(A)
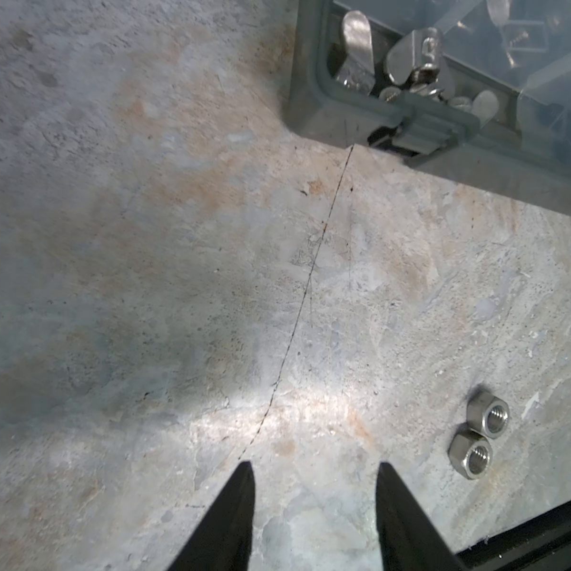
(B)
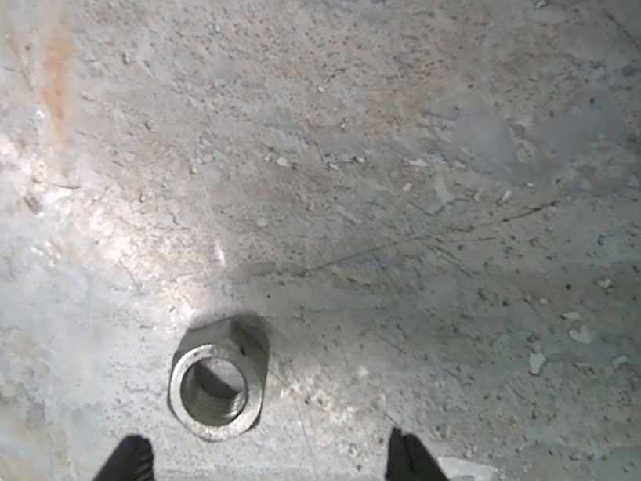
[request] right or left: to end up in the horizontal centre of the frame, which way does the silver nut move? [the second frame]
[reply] Right.
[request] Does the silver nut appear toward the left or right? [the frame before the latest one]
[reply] Right.
